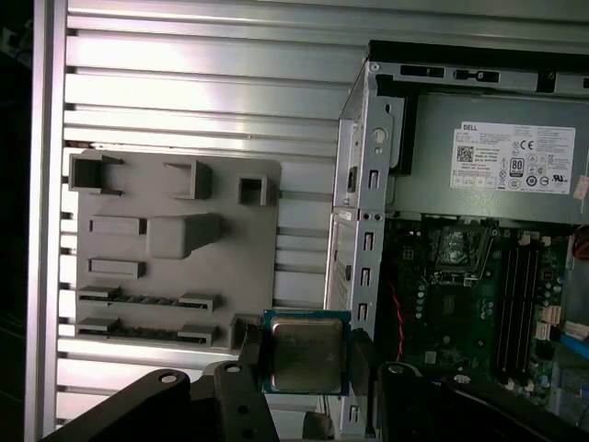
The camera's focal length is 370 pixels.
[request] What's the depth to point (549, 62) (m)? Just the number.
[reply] 0.218
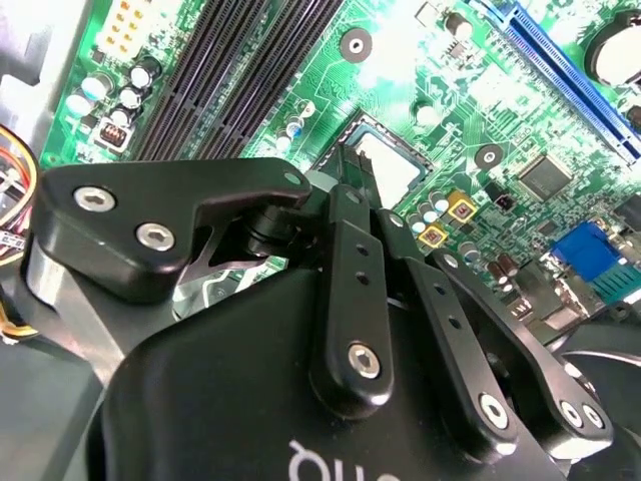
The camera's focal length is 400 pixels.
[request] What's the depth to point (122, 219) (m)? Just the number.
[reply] 0.073
